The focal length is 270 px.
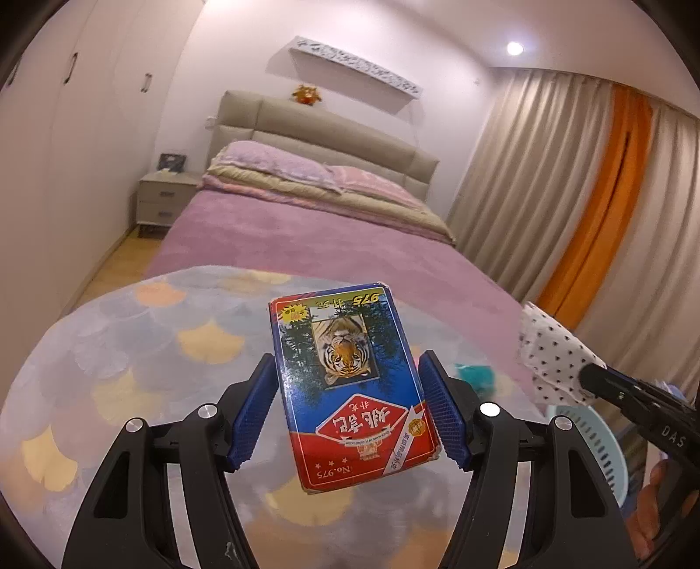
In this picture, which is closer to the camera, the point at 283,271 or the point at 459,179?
the point at 283,271

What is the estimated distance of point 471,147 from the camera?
232.5 centimetres

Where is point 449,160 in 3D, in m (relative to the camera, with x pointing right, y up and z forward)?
(0.990, 1.306, 2.347)

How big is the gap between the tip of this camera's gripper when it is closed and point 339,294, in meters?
0.034

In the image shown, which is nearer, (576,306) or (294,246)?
(294,246)

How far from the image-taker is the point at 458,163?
2.384 meters

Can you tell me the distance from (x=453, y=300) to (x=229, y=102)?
186.7cm

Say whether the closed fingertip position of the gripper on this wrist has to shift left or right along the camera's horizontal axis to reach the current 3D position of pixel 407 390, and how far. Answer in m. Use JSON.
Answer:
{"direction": "right", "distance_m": 0.024}

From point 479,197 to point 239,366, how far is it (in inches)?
102.42

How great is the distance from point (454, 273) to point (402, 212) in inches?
23.10

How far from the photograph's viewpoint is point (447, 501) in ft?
0.505

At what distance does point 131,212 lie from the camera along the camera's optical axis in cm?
142.9

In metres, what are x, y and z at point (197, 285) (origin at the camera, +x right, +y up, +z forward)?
(-0.168, 0.007, 0.264)

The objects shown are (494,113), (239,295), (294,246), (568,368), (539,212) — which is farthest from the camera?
(494,113)

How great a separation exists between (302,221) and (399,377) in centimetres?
114.6

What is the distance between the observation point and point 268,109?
151.5 centimetres

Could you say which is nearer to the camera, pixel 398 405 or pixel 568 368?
pixel 398 405

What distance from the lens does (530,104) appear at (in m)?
1.591

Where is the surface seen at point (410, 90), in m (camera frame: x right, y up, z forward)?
(0.506, 1.697, 1.788)

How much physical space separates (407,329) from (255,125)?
185.9cm

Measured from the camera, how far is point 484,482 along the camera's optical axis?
4.6cm

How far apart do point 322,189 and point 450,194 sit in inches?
66.58

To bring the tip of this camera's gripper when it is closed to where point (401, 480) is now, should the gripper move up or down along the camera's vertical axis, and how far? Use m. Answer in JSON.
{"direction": "down", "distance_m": 0.107}

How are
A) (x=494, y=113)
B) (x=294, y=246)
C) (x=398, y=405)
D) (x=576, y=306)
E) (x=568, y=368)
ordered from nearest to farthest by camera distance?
1. (x=398, y=405)
2. (x=568, y=368)
3. (x=294, y=246)
4. (x=576, y=306)
5. (x=494, y=113)

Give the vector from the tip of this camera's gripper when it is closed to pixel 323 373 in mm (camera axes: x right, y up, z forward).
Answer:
(-10, 2, -26)

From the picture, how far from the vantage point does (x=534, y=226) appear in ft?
5.586

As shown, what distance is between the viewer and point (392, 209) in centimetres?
164.7
